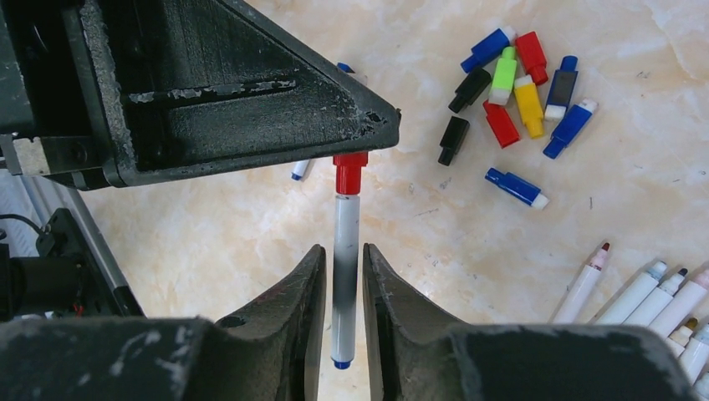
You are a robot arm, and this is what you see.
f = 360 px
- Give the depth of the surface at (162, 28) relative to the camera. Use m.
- Around 0.108 m
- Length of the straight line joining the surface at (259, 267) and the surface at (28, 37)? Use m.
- Around 0.253 m
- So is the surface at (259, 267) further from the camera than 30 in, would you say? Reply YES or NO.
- NO
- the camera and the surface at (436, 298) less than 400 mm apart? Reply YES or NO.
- YES
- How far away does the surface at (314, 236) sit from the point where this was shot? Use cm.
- Around 30.4 cm
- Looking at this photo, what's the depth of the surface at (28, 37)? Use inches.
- Around 3.7 in
